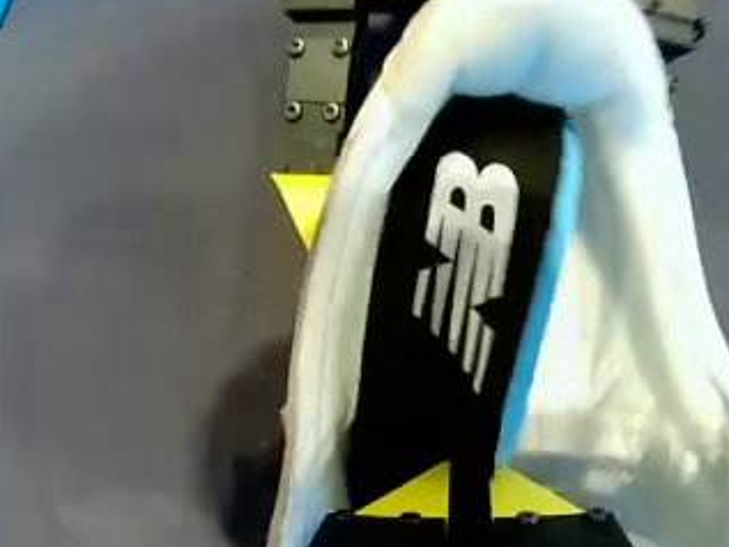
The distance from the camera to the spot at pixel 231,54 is 8 inches.
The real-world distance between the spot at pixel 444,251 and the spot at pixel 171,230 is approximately 5 inches.
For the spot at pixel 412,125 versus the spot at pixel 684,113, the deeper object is the spot at pixel 684,113.
